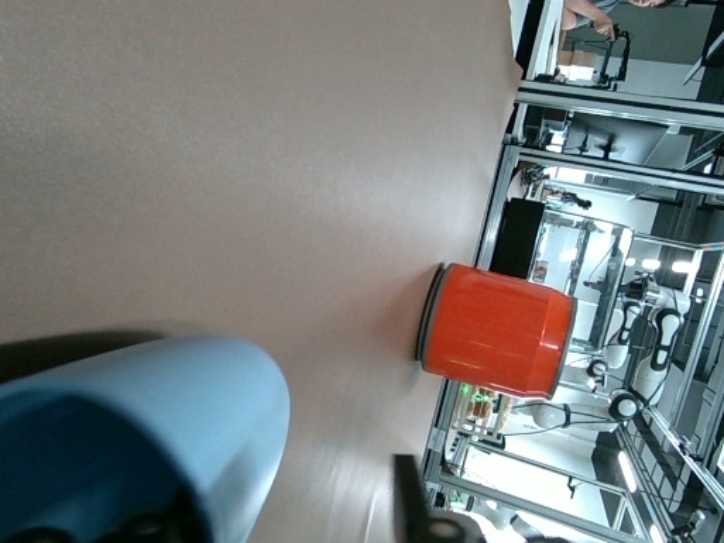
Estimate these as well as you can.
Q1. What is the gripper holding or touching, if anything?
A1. A light-blue cup, it appears

Q2. At what distance from the camera does the cup at (130, 444) appear?
A2. 18 cm.

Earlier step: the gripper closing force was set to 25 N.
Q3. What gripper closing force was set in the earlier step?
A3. 25 N

Q4. Find the depth of the surface at (198, 349).
A4. 18 cm.

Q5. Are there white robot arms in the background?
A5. Yes, white robot arms with dark joints can be seen in the background.

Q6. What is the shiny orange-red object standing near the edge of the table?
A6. It looks like an orange-red cup turned upside down with a dark rim.

Q7. How far into the scene is the surface at (220, 265), counting from the camera?
A7. 25 cm.

Q8. Please report the distance between the lens and the can at (496, 325).
A8. 78 cm.

